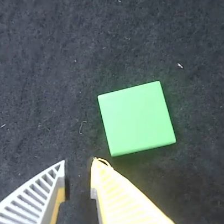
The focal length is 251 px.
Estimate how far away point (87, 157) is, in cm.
14.4
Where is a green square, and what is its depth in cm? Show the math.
Pixel: (137, 118)
Opposite edges: (104, 126), (168, 111)
Apparent span = √((168 - 104)² + (126 - 111)²) = 66 px
Physical span ≈ 3.5 cm
Depth = focal length × physical span / apparent span = 251 × 3.5 / 66 = 13.3 cm
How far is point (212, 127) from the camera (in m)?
0.138
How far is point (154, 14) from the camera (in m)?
0.154
